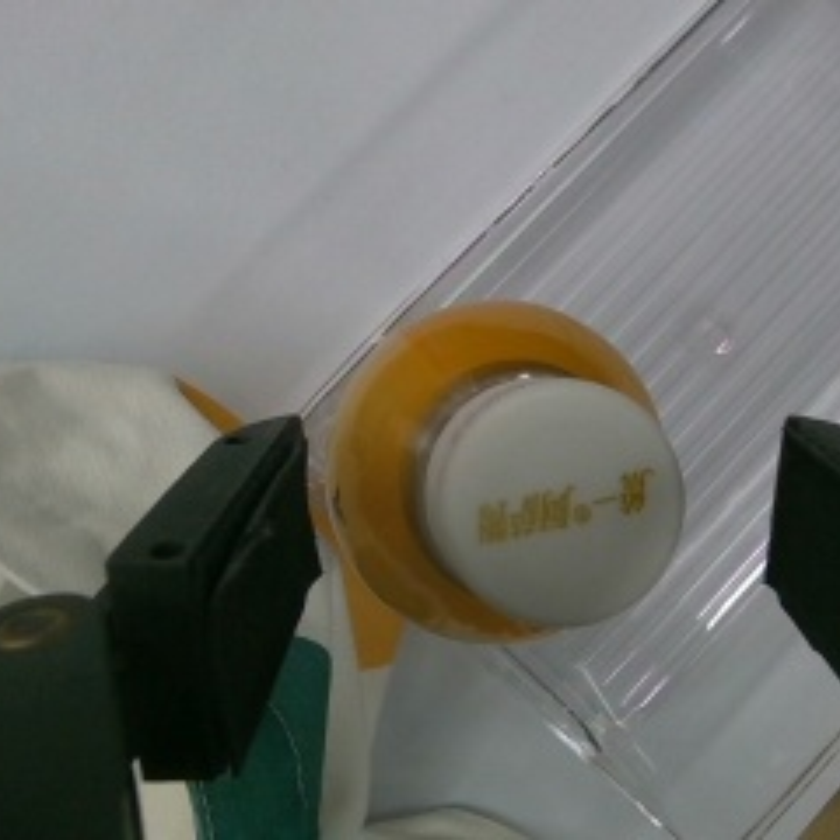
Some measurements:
The camera is separated from the white cap by nine centimetres.
Side to side, the width of the white cap is about three centimetres.
